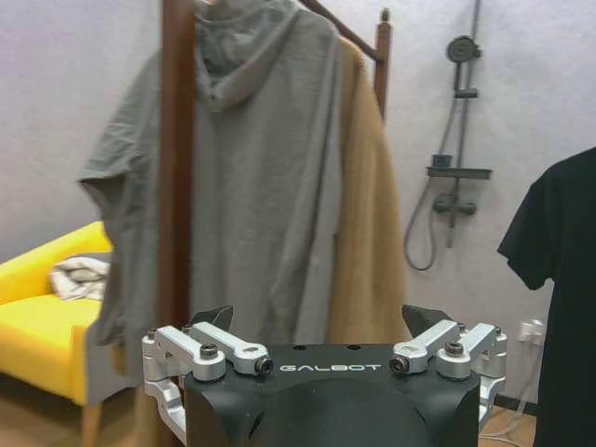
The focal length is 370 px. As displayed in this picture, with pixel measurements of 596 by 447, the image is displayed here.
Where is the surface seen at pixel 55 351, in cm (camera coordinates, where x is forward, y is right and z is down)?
(123.3, -82.6, 42.3)

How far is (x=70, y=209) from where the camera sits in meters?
2.123

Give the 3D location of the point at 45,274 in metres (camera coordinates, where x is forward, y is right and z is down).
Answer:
(1.674, -1.168, 0.218)

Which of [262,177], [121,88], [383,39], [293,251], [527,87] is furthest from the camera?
[121,88]

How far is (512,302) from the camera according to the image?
5.601 feet

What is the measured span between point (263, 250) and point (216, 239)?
0.110m

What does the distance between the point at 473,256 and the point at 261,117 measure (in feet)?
5.104

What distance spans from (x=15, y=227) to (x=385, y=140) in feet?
6.773

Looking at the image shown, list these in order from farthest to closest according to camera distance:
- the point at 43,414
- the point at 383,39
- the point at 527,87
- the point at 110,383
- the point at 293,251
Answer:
the point at 527,87
the point at 43,414
the point at 110,383
the point at 383,39
the point at 293,251

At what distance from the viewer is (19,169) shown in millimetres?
1854

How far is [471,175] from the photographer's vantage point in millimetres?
1647

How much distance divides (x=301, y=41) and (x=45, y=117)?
2007 mm

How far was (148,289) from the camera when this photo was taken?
0.650 m

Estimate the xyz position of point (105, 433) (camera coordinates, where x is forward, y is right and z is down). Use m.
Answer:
(1.316, -0.700, 0.750)

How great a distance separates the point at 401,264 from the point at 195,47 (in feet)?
1.472

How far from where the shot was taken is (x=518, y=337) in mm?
1701

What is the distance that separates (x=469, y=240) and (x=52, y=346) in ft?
5.859

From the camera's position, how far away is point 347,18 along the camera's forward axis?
192.0cm

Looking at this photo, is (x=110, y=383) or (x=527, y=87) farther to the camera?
(x=527, y=87)

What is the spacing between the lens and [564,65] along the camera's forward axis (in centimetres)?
156.2

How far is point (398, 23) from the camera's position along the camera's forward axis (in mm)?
1822

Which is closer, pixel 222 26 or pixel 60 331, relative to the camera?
pixel 222 26

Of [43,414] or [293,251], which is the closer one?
[293,251]
